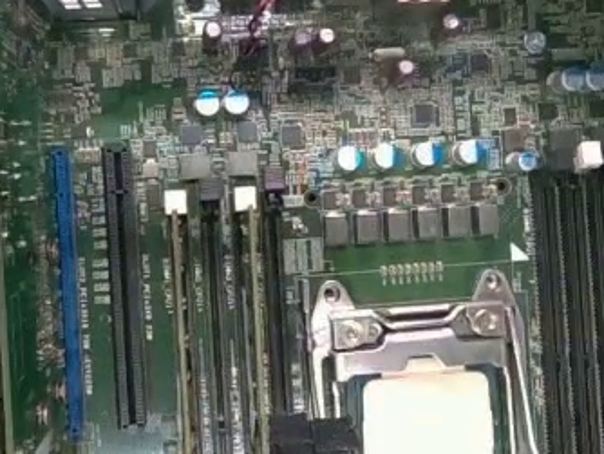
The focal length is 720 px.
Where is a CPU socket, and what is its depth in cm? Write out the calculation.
Position in the image: (422, 391)
Opposite edges: (316, 411), (524, 382)
Size in the image = √((524 − 316)² + (411 − 382)²) = 210 px
Real size ≈ 7.2 cm
Distance from the camera = focal length × real size / size in the image = 720 × 7.2 / 210 = 24.7 cm
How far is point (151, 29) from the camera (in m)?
0.239
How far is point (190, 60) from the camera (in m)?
0.239
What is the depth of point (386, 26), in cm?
24.5
